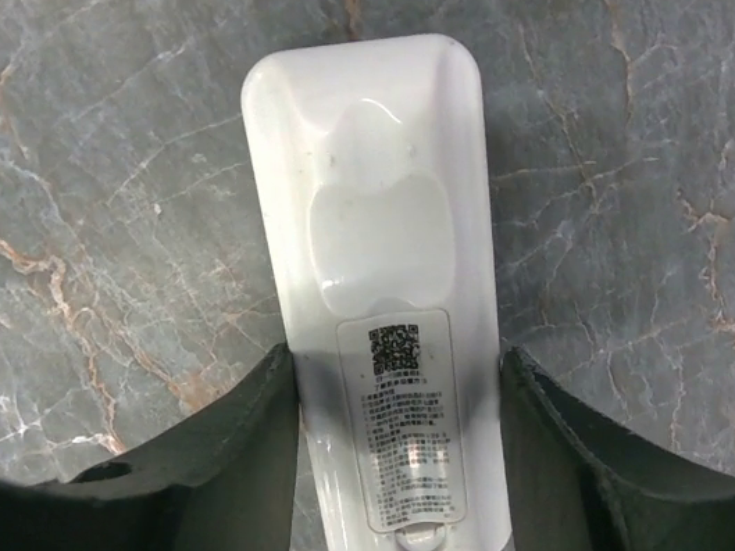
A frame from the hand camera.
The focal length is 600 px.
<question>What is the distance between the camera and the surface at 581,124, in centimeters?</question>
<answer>~13.7 cm</answer>
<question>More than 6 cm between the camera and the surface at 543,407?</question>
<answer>yep</answer>
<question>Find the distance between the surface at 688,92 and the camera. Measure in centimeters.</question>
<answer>~13.5 cm</answer>
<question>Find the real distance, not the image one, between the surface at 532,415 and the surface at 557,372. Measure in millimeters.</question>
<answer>~63 mm</answer>
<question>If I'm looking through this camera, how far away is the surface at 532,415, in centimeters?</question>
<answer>~9.8 cm</answer>
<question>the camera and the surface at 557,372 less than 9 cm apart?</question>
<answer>nope</answer>
